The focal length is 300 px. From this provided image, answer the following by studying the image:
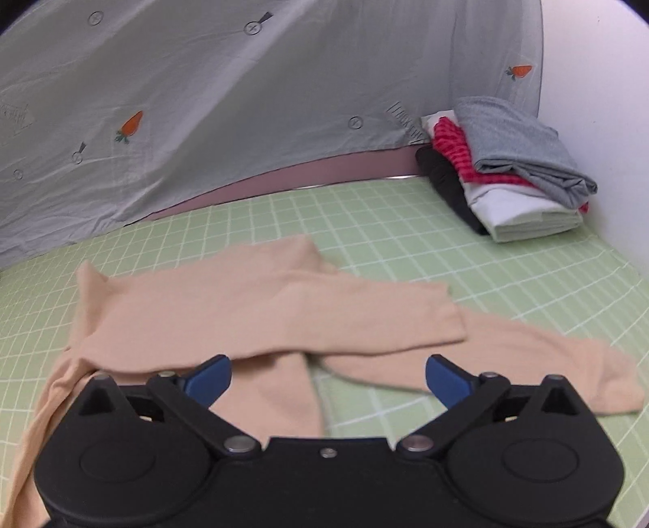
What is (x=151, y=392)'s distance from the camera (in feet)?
0.24

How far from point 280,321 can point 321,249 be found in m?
0.15

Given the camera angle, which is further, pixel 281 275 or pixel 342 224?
pixel 342 224

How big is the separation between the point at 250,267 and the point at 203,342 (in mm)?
125

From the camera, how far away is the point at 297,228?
17.39 inches

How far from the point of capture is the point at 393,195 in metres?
0.53

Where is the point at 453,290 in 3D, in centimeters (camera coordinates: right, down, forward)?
(13.9, 1.2, 32.4)

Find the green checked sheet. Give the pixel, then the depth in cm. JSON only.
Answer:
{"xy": [446, 252], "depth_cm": 38.2}

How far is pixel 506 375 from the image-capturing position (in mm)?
231

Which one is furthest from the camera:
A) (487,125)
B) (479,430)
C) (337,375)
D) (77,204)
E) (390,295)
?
(77,204)

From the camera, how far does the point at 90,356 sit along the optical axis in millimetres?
236

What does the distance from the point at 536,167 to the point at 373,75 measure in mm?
339

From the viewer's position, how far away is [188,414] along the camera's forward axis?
63mm

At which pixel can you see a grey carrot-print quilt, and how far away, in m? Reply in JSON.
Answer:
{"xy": [202, 101], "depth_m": 0.413}

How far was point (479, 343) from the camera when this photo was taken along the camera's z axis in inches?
10.32

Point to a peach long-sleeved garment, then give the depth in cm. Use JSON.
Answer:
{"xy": [259, 308], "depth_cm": 29.6}

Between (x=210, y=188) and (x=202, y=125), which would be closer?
(x=202, y=125)

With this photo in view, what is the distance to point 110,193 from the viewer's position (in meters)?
0.46

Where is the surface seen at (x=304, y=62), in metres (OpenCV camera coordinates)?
(-0.046, -0.380, 0.428)

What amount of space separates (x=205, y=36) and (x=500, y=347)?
1.965 ft
